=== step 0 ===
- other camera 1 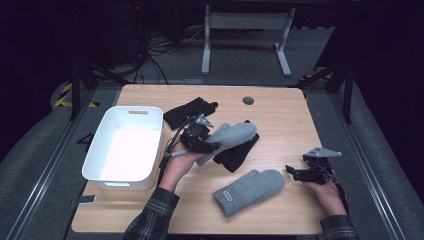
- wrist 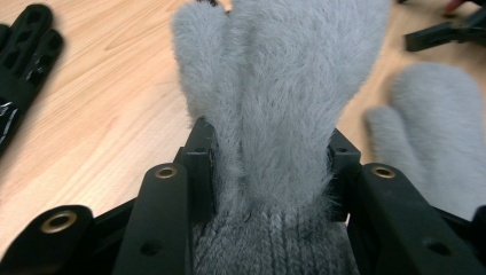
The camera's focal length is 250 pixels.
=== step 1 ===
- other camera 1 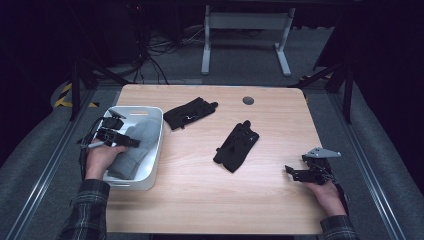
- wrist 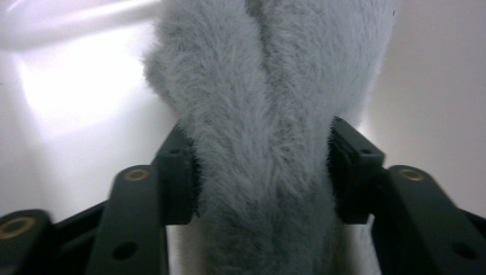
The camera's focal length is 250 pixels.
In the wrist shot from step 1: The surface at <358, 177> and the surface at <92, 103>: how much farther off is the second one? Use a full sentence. Measured from the camera, the surface at <92, 103> sits behind the surface at <358, 177> by 51mm.
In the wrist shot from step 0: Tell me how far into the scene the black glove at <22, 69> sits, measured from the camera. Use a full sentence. The range from the camera to the black glove at <22, 69> is 198mm.
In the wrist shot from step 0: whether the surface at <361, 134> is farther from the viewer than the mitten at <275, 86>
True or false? True.
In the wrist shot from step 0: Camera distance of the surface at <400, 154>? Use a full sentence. The surface at <400, 154> is at a depth of 206mm.
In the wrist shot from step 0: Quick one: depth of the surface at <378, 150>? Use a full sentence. In camera coordinates, the surface at <378, 150> has a depth of 216mm.
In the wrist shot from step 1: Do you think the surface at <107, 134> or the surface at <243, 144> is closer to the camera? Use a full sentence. The surface at <107, 134> and the surface at <243, 144> differ in depth, and the closer of them is the surface at <243, 144>.
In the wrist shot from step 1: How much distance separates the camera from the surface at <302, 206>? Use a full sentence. The surface at <302, 206> lies at roughly 82mm from the camera.
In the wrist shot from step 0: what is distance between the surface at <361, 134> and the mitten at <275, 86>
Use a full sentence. The distance separating the surface at <361, 134> and the mitten at <275, 86> is roughly 167mm.
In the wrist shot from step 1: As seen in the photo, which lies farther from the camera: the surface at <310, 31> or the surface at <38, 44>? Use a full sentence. Between the surface at <310, 31> and the surface at <38, 44>, the object deeper in the scene is the surface at <38, 44>.
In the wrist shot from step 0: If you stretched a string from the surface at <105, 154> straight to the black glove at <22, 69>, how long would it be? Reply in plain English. Straight-line distance, the surface at <105, 154> to the black glove at <22, 69>: 98mm.
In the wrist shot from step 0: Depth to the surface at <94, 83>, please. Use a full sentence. The range from the camera to the surface at <94, 83> is 215mm.
